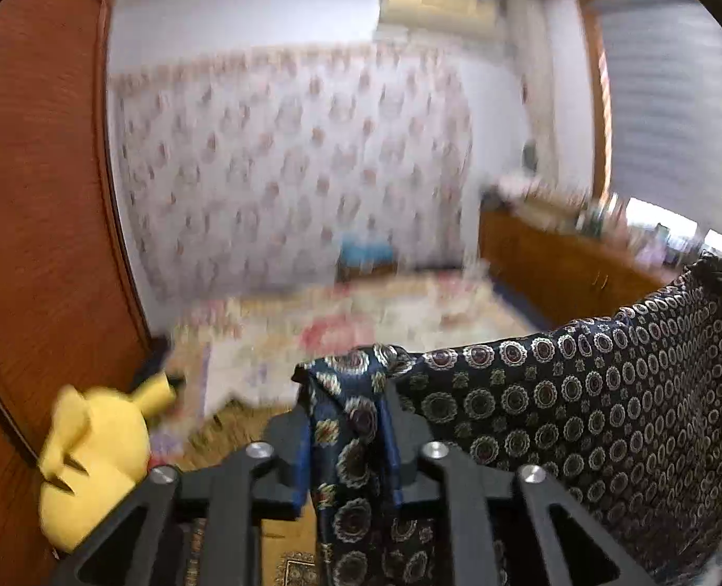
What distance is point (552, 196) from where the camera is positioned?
1.601m

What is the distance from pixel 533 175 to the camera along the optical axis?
1.940 metres

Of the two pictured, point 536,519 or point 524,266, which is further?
point 524,266

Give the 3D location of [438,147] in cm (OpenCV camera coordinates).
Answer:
(50.4, -94.3, 190.9)

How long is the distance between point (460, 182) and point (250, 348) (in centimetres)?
172.3

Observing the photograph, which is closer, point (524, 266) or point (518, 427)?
point (518, 427)

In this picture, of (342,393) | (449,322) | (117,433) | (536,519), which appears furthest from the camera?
(449,322)

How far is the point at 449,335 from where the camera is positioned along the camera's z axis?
1088 mm

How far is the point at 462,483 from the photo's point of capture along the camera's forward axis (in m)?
0.065

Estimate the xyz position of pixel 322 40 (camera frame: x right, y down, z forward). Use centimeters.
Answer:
(-20.9, -151.7, 148.8)

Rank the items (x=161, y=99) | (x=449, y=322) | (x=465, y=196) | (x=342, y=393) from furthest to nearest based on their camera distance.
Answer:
(x=465, y=196) > (x=161, y=99) > (x=449, y=322) > (x=342, y=393)

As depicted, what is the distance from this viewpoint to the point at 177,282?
181.6 cm

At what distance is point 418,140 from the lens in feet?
6.145

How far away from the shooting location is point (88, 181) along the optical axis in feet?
2.171

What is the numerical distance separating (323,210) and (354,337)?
1071 mm

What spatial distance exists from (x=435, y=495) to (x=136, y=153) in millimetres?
2107

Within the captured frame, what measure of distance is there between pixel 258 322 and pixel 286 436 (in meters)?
1.161

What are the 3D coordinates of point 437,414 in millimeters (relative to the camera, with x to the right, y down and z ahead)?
(31, 48, 120)

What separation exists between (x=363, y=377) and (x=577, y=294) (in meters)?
1.720

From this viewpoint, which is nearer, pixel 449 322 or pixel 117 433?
pixel 117 433

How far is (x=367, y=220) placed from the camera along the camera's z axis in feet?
6.618

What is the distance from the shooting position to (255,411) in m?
0.326

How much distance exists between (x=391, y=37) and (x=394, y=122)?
606 mm
